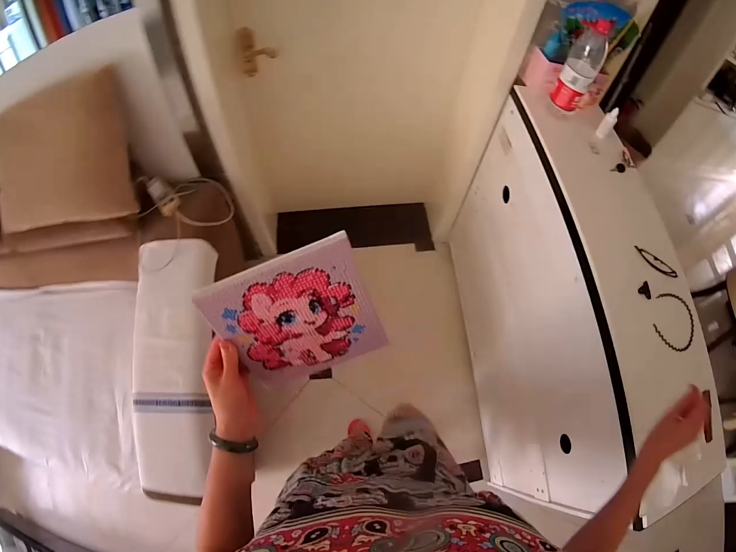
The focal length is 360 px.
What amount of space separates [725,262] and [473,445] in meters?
4.284

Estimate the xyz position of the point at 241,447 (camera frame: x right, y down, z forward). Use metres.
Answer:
(-0.164, 0.216, 0.392)

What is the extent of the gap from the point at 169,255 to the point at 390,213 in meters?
1.103

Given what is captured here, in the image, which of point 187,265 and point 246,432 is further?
point 187,265

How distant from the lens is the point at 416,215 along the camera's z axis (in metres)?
1.742

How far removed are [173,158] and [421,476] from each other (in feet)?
3.652

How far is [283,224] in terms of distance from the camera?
6.093ft

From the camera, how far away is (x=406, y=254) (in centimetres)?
187.3

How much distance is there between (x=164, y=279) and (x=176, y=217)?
196 millimetres

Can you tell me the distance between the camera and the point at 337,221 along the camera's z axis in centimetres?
190.8

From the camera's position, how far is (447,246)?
168.9cm

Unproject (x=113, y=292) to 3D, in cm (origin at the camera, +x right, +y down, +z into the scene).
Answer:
(-93.1, 8.4, 105.6)

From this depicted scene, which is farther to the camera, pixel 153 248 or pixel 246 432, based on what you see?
pixel 153 248

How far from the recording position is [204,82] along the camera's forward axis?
80.7 centimetres

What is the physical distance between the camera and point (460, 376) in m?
1.776

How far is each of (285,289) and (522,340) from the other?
807 millimetres

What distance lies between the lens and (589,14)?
592 millimetres

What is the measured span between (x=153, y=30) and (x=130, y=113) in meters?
0.265

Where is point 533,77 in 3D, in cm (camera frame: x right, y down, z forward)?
(46.4, -56.9, 82.5)

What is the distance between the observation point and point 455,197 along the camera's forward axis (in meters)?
1.437
